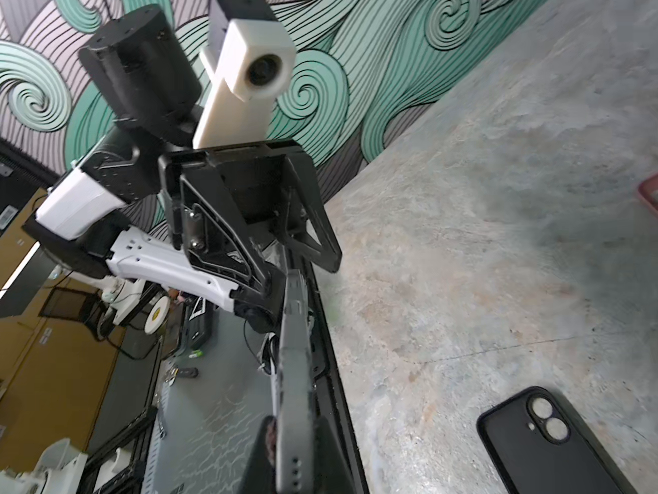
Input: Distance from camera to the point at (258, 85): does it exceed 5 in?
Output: Yes
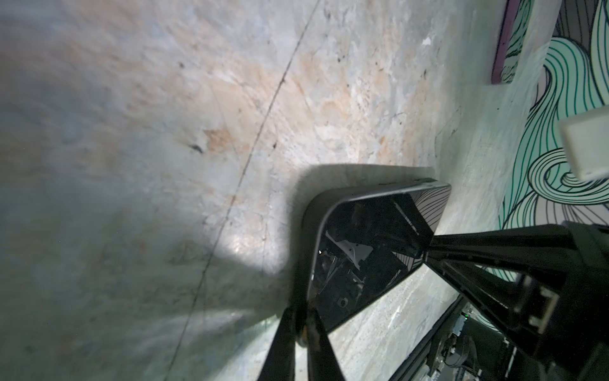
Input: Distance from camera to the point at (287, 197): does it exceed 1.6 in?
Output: Yes
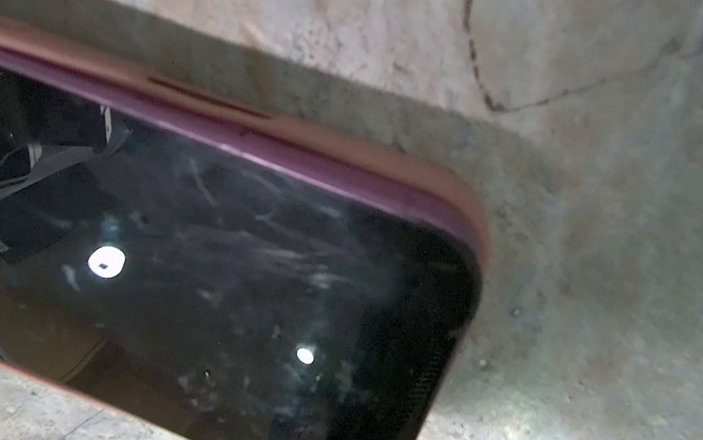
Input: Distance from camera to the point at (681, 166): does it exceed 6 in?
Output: No
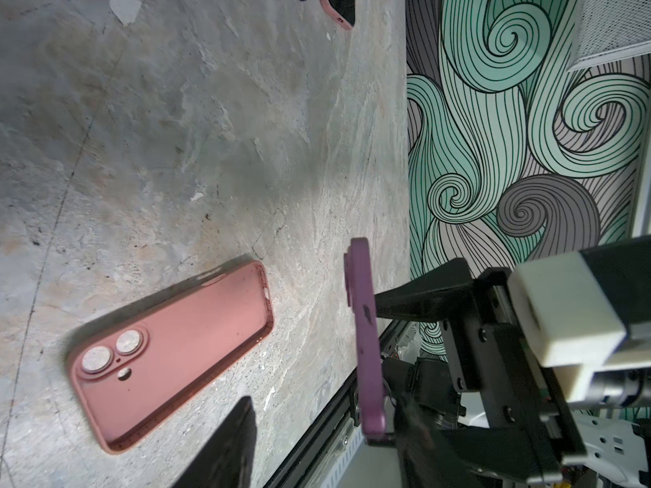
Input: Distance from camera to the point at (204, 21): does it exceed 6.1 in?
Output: Yes
